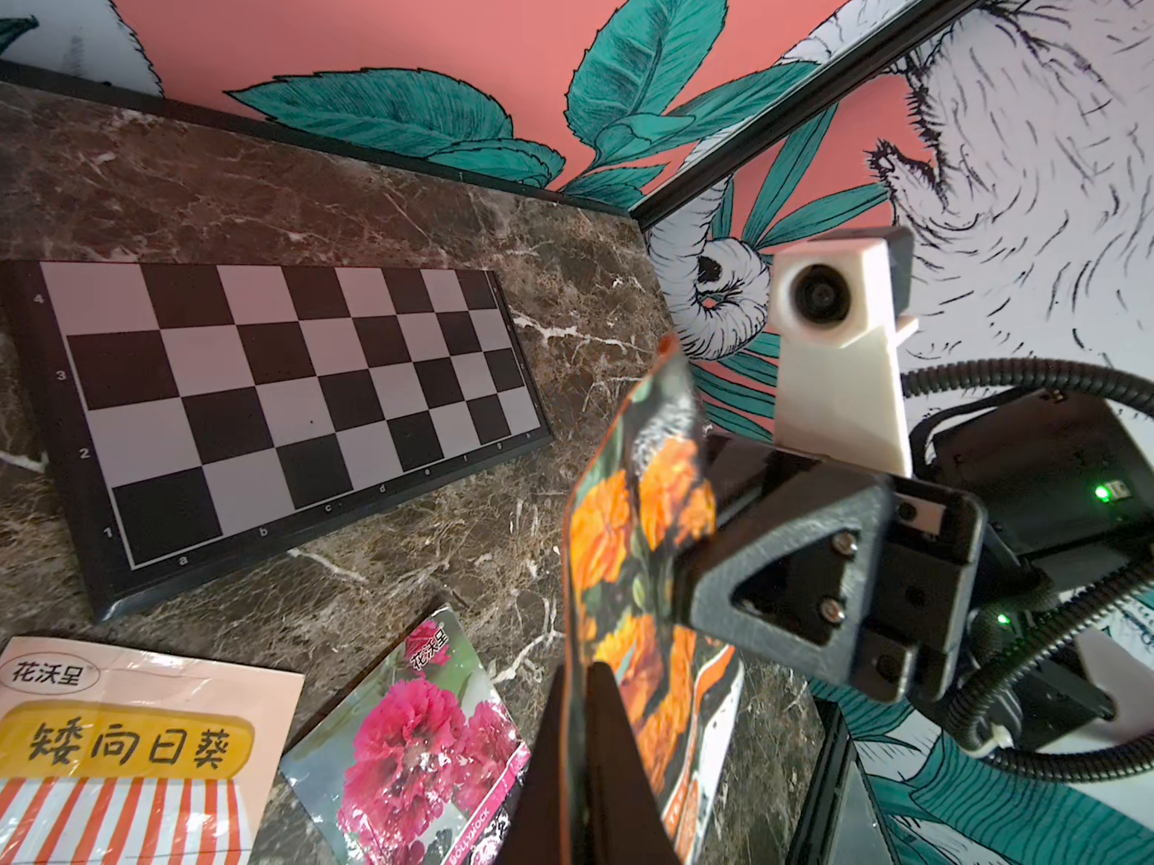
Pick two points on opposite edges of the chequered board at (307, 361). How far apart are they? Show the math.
Physical span ≈ 27.1 cm
Edges: (46, 441), (502, 303)
Apparent span = √((502 − 46)² + (441 − 303)²) = 476 px
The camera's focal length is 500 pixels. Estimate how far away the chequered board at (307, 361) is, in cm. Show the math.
Distance from the camera = focal length × physical span / apparent span = 500 × 27.1 / 476 = 28.5 cm
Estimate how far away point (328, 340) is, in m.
0.293
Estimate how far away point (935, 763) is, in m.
0.660
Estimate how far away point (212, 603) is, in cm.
24.1
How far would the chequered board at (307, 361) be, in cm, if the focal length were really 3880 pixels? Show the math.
Distance from the camera = focal length × physical span / apparent span = 3880 × 27.1 / 476 = 220.9 cm
